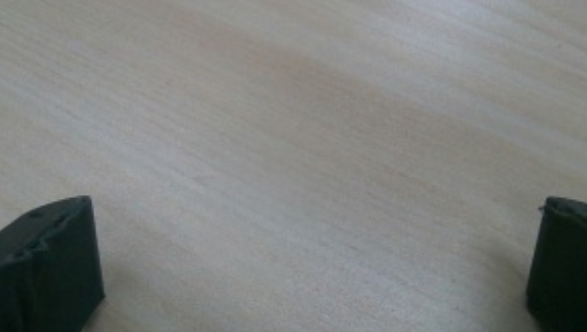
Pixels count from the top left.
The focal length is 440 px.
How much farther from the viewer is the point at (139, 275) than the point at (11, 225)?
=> Approximately 3.3 centimeters
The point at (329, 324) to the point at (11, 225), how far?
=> Approximately 6.7 centimeters
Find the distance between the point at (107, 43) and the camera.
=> Approximately 13.5 centimeters
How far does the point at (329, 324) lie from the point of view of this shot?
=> Approximately 10.0 centimeters
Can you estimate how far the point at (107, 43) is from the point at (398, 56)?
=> Approximately 8.9 centimeters
